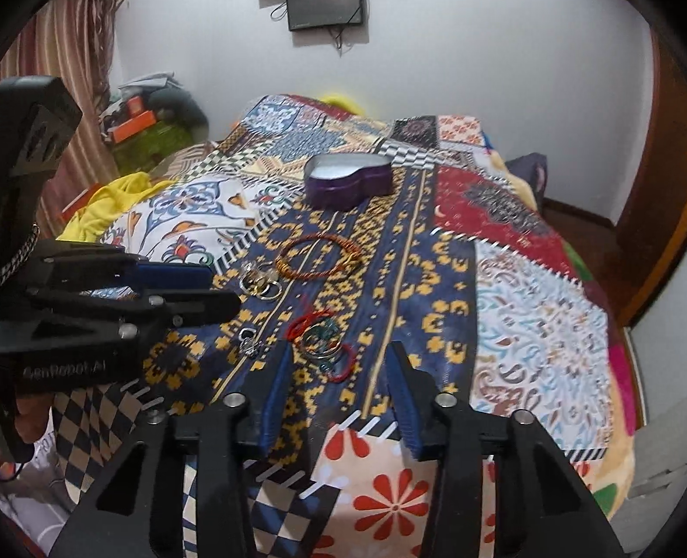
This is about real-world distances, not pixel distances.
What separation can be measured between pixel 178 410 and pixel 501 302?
7.81 inches

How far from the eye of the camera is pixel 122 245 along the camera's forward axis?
0.722 ft

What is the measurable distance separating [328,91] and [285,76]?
27.3 cm

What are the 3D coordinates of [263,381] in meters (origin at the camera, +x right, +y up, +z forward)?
(-0.028, -0.036, 0.087)

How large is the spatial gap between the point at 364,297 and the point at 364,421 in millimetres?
77

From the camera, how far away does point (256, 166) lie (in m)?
0.355

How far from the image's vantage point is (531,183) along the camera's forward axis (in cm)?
106.6

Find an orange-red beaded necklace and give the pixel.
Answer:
[319,256]

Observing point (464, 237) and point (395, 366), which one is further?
point (464, 237)

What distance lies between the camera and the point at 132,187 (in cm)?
55.0

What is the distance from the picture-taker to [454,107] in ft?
3.775

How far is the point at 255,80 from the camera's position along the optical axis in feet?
4.004

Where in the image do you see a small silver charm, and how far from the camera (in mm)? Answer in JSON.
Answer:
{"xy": [249, 343], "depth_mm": 145}

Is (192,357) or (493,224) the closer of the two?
(192,357)

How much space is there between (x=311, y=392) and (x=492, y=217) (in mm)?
232

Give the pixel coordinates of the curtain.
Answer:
(77,88)

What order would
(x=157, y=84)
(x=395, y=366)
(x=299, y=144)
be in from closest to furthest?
1. (x=395, y=366)
2. (x=299, y=144)
3. (x=157, y=84)

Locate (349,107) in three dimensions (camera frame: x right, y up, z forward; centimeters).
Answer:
(3.8, 95.8, 129.3)

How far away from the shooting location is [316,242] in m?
0.215

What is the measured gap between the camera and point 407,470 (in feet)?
0.327
